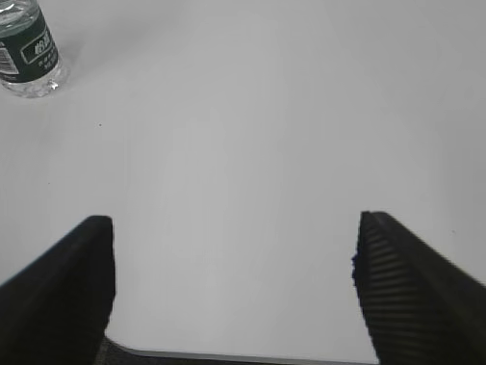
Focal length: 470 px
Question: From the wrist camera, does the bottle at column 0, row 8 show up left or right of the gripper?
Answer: Left.

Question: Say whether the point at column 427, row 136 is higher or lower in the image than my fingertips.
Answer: Higher.

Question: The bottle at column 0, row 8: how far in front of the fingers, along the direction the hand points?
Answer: 29.6 cm.

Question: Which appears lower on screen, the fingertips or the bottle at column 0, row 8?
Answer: The fingertips.

